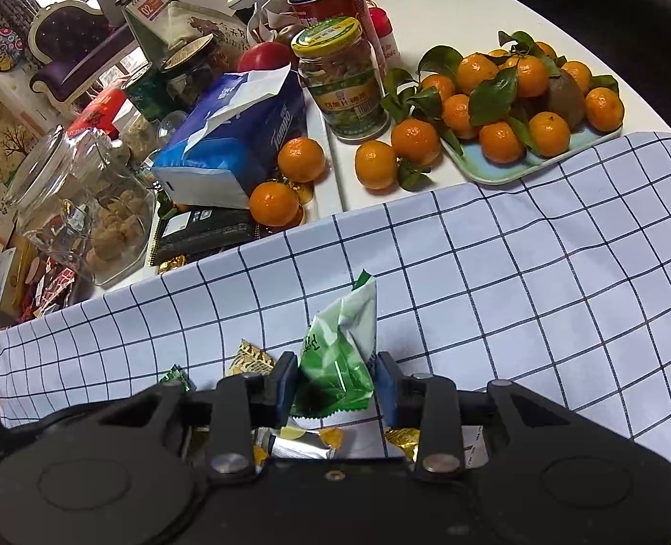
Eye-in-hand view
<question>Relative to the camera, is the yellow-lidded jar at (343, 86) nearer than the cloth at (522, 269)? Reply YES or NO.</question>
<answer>NO</answer>
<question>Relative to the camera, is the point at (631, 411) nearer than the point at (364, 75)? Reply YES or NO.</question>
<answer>YES</answer>
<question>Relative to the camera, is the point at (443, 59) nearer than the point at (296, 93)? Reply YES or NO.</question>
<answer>YES</answer>
